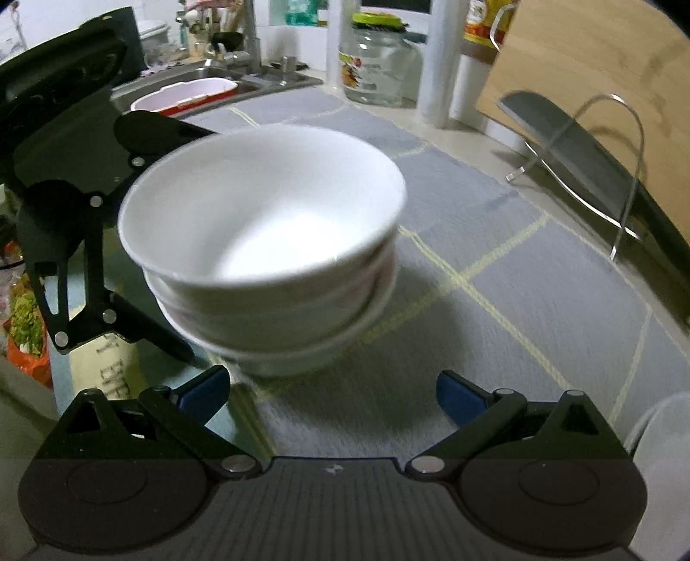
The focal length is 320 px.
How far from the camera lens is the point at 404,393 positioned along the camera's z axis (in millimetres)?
153

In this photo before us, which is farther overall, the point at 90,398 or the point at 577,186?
the point at 577,186

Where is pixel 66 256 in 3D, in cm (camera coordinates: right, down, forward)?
(-12.8, -1.9, 11.2)

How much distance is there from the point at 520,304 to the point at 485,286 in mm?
29

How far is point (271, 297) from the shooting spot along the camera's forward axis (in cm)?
8.7

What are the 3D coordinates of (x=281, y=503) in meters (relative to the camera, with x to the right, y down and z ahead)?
(-0.009, 0.034, 0.045)

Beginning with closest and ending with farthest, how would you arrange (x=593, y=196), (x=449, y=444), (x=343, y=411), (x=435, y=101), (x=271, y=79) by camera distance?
(x=449, y=444)
(x=343, y=411)
(x=593, y=196)
(x=435, y=101)
(x=271, y=79)

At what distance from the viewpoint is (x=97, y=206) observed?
0.129 metres

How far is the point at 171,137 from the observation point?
171 mm

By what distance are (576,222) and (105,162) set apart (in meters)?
0.413

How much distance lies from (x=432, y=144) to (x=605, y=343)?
0.283 metres

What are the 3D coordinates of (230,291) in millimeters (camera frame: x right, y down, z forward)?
(-28, -1, 83)

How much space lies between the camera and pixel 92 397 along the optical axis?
71 millimetres

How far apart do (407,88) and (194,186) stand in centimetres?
46.4

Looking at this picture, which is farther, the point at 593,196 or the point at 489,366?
the point at 593,196

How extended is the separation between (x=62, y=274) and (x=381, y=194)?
0.491 ft

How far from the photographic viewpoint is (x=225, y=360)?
158mm

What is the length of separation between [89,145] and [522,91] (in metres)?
0.378

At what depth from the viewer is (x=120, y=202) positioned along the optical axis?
0.460ft

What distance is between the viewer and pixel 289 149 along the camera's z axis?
5.94 inches

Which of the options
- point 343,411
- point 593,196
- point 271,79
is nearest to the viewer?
point 343,411

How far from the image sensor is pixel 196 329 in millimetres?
104

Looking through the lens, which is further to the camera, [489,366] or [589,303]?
[589,303]
